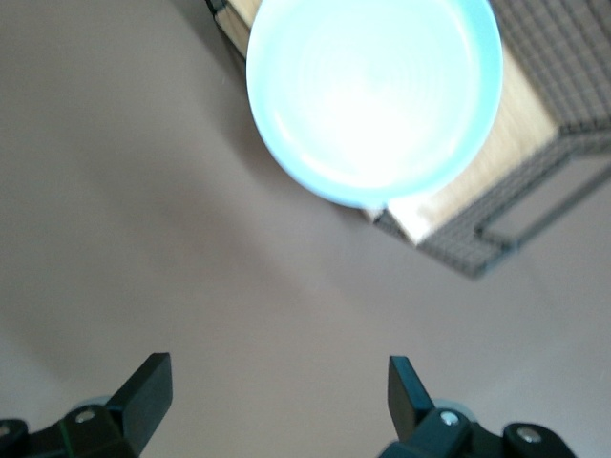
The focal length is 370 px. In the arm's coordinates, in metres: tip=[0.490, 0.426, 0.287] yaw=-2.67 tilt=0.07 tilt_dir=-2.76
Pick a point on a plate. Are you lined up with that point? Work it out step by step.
Plate: pixel (374, 95)
Going straight down, the gripper lands at: (279, 249)
Error right in the picture: about 0.073 m
Error up in the picture: about 0.145 m
Picture right, in the arm's axes = (cos(yaw), sin(yaw)) = (cos(-2.67), sin(-2.67)) = (-0.891, -0.454)
Picture up, in the arm's axes = (-sin(yaw), cos(yaw)) = (0.454, -0.891)
Move = error right * picture right + error up * picture up = 0.073 * (-0.891, -0.454) + 0.145 * (0.454, -0.891) = (0.001, -0.162) m
Goal = tip + move = (0.490, 0.426) + (0.001, -0.162) = (0.491, 0.264) m
Distance to move = sqrt(0.001^2 + (-0.162)^2) = 0.162 m
Lined up (within 0.02 m)? 0.162 >= 0.02, so no
